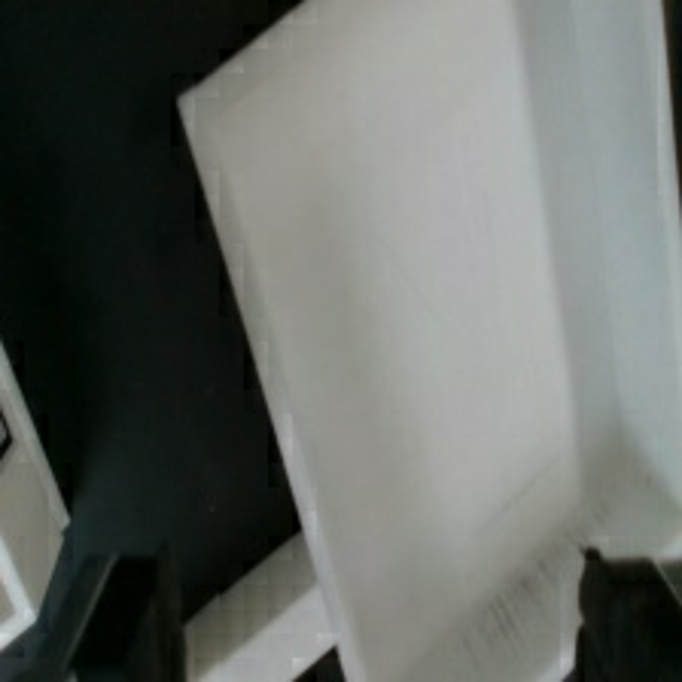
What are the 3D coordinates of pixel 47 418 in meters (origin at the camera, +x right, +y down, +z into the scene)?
(-0.124, 0.019, 0.200)

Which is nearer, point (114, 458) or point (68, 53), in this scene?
point (68, 53)

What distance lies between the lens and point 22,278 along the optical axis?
0.622ft

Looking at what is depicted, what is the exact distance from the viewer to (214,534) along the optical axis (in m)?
0.23

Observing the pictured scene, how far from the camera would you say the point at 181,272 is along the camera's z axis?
0.20 metres

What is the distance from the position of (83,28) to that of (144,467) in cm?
10.3

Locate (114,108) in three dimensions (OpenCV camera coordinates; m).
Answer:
(-0.091, -0.050, 0.189)

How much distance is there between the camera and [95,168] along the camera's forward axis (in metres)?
0.19

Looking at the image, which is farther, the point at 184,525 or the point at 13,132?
the point at 184,525

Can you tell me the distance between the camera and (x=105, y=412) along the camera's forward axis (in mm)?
205

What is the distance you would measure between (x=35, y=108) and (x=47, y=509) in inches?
3.48

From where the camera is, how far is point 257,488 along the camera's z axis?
22.8cm

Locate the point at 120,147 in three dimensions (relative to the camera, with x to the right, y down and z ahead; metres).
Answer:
(-0.089, -0.042, 0.191)

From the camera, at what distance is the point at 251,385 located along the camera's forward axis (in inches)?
8.65

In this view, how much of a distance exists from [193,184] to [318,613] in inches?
4.64

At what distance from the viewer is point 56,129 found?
185mm

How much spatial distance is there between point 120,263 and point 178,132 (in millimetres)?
39

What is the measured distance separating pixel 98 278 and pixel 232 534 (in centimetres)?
8.7

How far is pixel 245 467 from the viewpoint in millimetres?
225

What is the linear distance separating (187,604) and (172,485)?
1.38 inches
